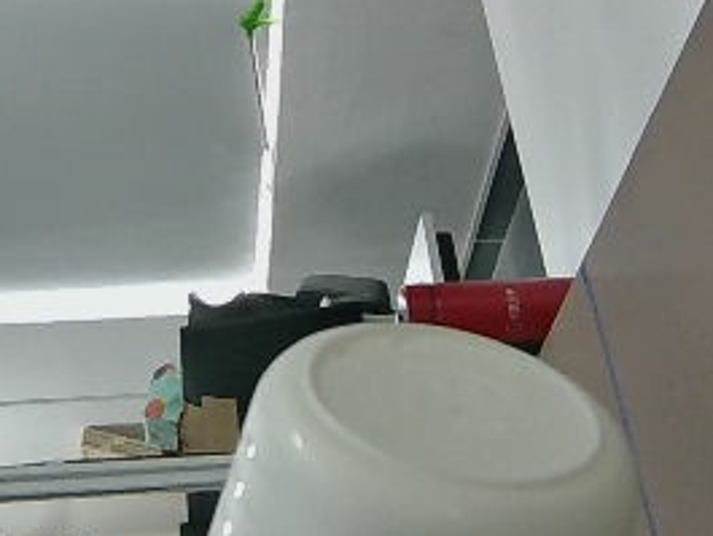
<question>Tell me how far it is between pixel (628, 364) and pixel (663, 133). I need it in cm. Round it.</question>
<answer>20 cm</answer>
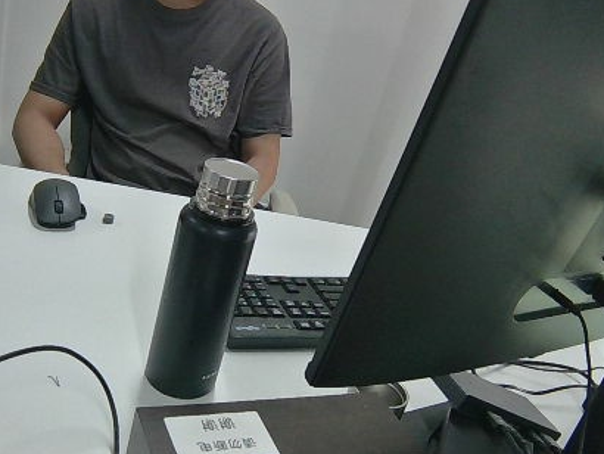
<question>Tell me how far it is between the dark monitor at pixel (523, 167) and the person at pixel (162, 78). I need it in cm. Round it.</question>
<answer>102 cm</answer>
